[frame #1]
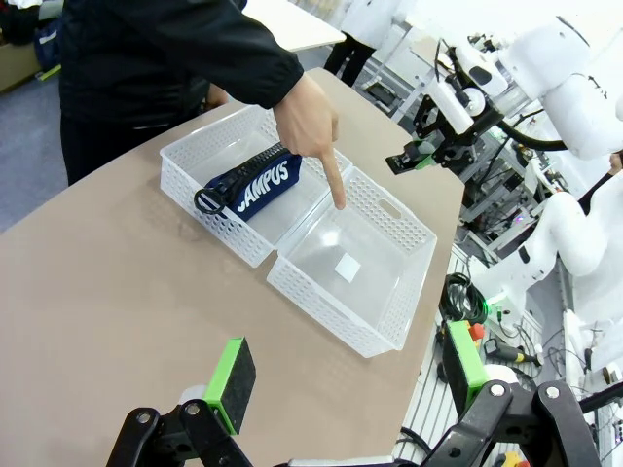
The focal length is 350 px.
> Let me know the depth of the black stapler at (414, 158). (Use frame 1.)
55 cm
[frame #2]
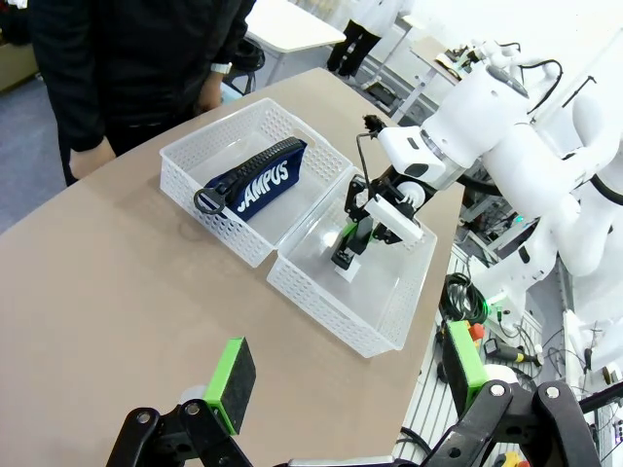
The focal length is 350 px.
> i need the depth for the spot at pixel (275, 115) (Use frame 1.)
44 cm
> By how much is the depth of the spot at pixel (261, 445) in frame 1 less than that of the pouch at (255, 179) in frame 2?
16 cm
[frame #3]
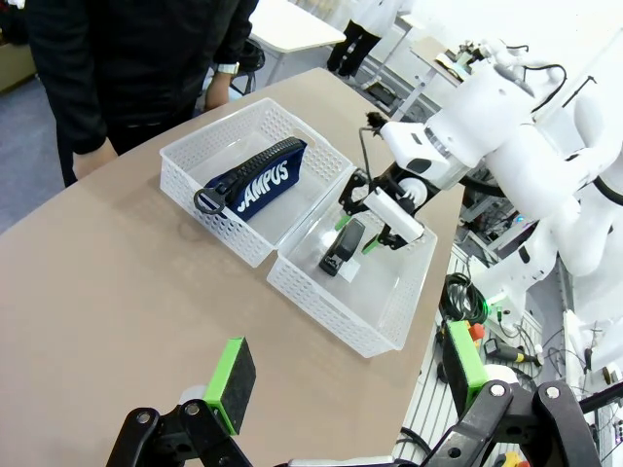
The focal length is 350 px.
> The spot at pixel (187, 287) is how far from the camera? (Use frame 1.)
44 cm
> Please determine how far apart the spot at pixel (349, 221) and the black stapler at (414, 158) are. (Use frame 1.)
18 cm
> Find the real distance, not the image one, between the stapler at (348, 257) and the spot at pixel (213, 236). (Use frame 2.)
21 cm
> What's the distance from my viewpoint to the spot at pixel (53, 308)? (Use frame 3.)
33 cm
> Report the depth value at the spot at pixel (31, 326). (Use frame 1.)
30 cm
